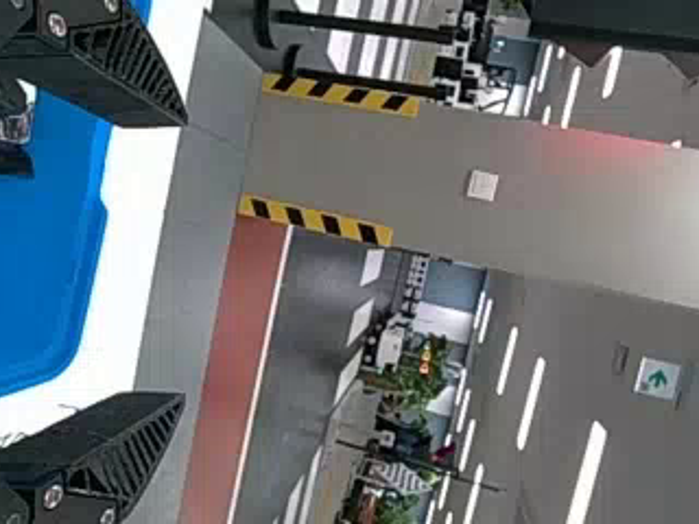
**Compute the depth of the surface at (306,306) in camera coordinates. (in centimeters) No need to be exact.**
438 centimeters

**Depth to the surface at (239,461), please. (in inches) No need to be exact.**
139 inches

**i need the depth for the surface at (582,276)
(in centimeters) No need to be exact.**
208 centimeters

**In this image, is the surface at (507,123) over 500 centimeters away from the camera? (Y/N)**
N

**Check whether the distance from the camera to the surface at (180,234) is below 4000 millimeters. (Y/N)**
Y

